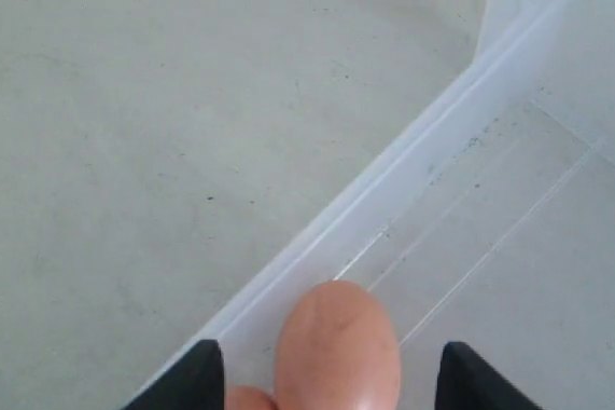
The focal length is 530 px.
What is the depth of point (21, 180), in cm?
24.7
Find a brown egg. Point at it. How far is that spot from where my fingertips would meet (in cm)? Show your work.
Where the fingertips would meet: at (334, 377), depth ≈ 12.0 cm
Brown egg: at (336, 353), depth ≈ 16.1 cm
Ahead = object depth − fingertip depth = 16.1 − 12.0 = 4.1 cm
Right of the fingertips ≈ 0.0 cm
Down from the fingertips ≈ 0.4 cm
Straight-line distance = √(ahead² + right² + down²) = √(4.1² + 0.0² + 0.4²) = 4.1 cm
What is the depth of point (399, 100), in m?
0.237
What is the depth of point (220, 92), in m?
0.249
